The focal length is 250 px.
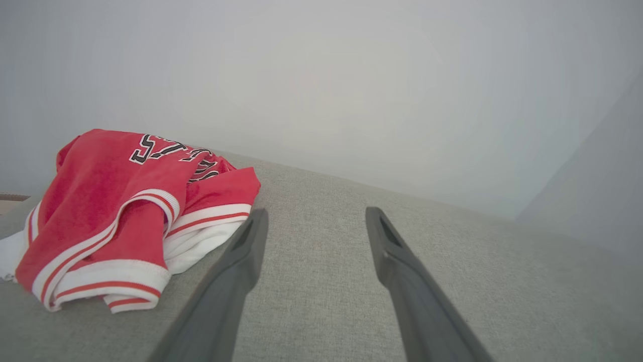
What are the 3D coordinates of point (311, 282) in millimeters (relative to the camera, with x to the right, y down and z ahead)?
(-8, 105, 239)

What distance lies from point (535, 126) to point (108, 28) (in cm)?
95.1

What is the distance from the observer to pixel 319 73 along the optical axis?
0.506 m

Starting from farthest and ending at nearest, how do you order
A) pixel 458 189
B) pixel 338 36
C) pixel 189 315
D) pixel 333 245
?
1. pixel 458 189
2. pixel 338 36
3. pixel 333 245
4. pixel 189 315

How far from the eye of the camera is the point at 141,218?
0.187 metres

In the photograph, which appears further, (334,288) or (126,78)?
(126,78)

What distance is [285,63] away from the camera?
497mm

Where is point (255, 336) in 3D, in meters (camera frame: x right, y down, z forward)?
(-0.050, 0.128, 0.193)

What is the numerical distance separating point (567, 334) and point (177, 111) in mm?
742

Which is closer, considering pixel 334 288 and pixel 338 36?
pixel 334 288

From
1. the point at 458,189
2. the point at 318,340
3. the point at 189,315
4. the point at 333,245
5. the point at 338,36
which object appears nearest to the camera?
the point at 189,315

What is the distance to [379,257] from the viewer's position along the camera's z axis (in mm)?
83

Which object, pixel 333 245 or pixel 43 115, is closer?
pixel 333 245

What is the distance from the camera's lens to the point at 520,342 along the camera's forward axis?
0.233 m

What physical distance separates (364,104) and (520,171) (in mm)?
464

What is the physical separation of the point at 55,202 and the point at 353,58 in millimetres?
479

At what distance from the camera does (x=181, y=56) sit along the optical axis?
0.499m

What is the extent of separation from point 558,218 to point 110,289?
3.512 ft

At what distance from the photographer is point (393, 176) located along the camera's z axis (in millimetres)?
637

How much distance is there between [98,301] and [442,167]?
0.663 metres

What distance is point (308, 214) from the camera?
32.3 centimetres

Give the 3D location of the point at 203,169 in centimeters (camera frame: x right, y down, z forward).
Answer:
(-13.0, -0.6, 27.7)

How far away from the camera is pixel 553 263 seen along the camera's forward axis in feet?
1.165
